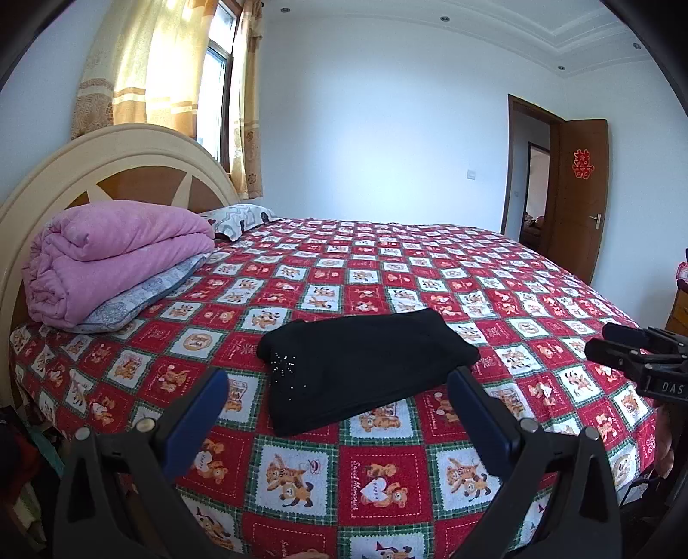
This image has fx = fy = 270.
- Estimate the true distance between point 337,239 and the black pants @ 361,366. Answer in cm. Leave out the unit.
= 84.1
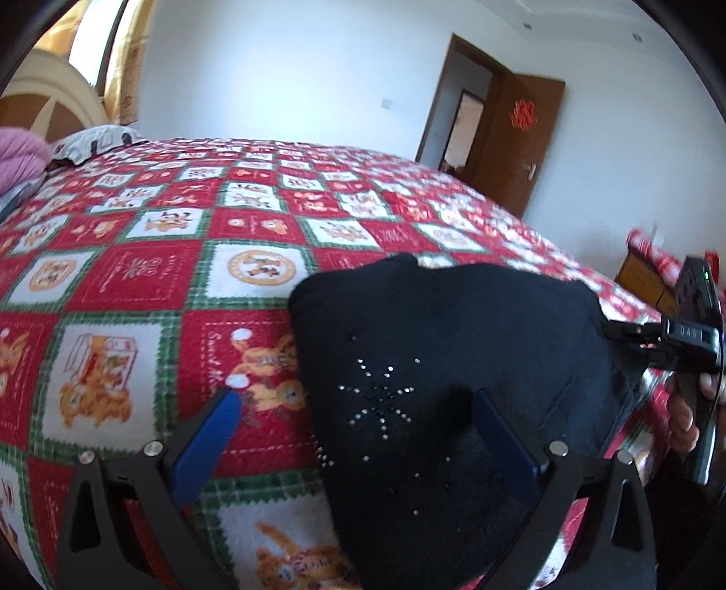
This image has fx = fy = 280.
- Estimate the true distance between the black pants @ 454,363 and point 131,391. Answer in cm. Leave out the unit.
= 15.1
